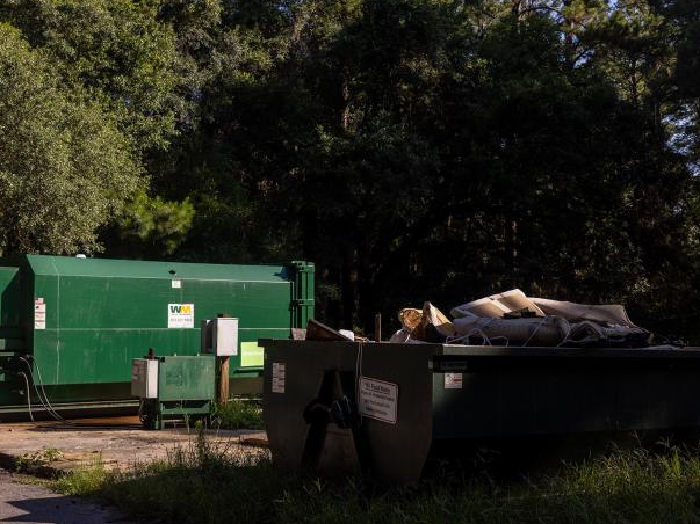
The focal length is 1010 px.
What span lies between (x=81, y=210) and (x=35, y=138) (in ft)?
6.11

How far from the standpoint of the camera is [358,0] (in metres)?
29.3

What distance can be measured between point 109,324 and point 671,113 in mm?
30805

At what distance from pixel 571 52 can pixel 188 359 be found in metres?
21.2

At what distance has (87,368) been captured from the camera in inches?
558

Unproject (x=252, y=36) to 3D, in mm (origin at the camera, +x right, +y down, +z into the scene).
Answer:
(-3062, -7098, 31287)

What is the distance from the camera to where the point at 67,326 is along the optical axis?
13.9m

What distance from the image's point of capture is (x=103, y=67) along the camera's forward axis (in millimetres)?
25032

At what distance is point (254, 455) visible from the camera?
9.41 metres

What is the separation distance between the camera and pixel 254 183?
1174 inches

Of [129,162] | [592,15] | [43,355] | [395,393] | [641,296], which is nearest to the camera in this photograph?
[395,393]

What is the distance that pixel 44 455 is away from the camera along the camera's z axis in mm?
9910

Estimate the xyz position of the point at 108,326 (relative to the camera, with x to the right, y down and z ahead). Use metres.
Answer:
(-3.49, 0.94, 14.36)

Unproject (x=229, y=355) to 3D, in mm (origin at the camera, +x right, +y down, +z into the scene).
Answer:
(-1739, 1345, 14408)

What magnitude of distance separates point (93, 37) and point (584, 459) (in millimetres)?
20052

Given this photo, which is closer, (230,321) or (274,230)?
(230,321)

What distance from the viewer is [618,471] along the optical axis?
728cm

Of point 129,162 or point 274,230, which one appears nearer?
point 129,162

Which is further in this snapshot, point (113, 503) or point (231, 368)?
point (231, 368)

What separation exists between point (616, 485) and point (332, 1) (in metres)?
24.8

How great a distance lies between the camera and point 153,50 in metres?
25.9

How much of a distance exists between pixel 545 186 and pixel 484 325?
859 inches

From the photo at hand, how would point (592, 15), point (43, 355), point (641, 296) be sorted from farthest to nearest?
1. point (592, 15)
2. point (641, 296)
3. point (43, 355)
